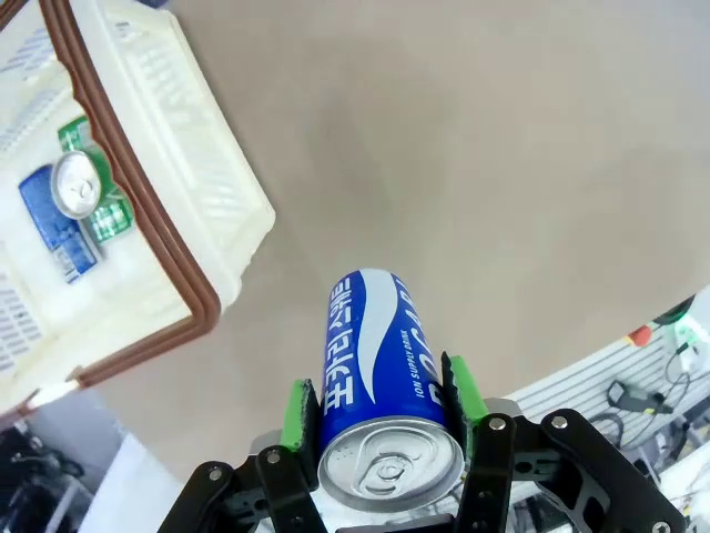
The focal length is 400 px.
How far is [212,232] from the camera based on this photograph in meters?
0.23

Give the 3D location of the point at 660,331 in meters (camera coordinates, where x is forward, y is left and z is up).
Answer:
(0.627, -0.581, -0.087)

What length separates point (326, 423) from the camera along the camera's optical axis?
4.86 inches

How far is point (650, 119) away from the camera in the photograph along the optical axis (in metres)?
0.36

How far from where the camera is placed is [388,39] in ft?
1.07

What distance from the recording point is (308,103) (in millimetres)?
349

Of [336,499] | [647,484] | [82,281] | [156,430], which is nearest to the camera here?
[647,484]

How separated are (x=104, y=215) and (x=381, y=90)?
0.966ft

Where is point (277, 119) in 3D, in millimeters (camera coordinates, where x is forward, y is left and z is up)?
(354, 81, 160)

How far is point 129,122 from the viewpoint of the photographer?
175 mm

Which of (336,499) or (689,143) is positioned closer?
(336,499)

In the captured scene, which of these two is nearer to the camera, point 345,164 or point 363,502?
point 363,502

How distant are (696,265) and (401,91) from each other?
484 millimetres

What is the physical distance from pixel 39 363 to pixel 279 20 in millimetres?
474

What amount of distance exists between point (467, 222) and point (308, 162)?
0.17m

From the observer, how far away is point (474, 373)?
48.6 centimetres

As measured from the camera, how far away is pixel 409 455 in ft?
0.38
